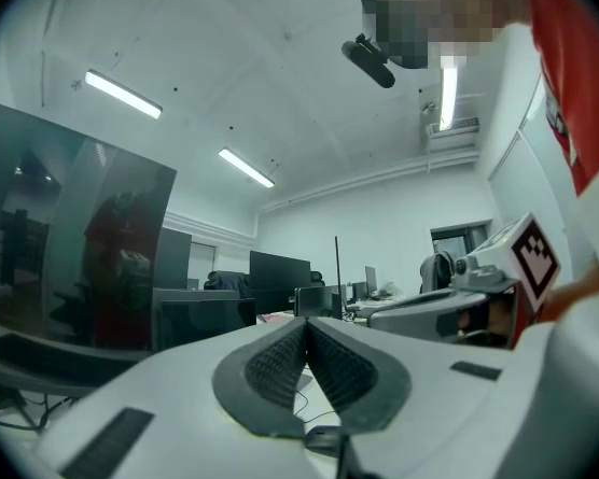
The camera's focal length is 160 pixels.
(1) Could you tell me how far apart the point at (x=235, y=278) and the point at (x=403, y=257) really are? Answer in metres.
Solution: approximately 2.61 m
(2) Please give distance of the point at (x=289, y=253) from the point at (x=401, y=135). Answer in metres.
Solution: approximately 3.27 m
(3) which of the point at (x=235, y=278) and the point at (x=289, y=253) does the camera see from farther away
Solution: the point at (x=289, y=253)
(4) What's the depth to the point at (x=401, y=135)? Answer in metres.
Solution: approximately 2.33 m
